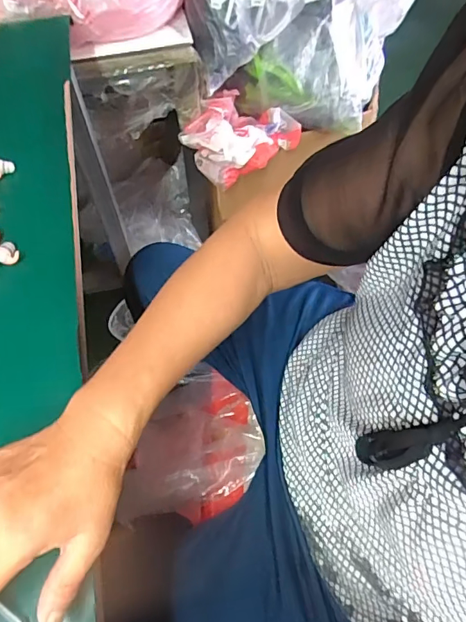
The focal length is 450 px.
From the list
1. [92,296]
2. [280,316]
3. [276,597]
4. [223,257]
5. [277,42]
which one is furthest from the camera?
[92,296]

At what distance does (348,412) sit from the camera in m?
0.345

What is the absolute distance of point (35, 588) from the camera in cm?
29.3

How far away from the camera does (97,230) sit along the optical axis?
3.831 feet

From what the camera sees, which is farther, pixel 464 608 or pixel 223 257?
pixel 223 257

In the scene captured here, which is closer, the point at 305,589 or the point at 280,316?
the point at 305,589

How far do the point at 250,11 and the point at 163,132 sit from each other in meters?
0.745

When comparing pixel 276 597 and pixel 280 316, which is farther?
pixel 280 316

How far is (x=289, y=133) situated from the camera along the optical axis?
2.980ft

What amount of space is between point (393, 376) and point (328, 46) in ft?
2.511

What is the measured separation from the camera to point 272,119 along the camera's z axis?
2.918ft

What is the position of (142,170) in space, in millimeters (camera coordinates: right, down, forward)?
(-245, -377, 1211)

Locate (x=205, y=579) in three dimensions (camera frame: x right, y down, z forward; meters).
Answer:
(-0.027, 0.260, 0.423)

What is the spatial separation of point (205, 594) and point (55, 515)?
0.777 feet

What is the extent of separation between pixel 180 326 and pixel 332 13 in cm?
77.5

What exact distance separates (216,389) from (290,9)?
65.4 centimetres

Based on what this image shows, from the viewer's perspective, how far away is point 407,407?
27.8cm

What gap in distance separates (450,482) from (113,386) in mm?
206

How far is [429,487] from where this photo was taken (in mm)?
255

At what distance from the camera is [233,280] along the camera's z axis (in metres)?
0.337

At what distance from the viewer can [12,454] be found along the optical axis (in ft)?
0.889

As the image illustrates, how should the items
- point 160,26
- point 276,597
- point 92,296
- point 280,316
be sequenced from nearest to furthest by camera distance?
1. point 276,597
2. point 280,316
3. point 160,26
4. point 92,296

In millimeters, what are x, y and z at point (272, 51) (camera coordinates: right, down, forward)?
(71, -471, 827)
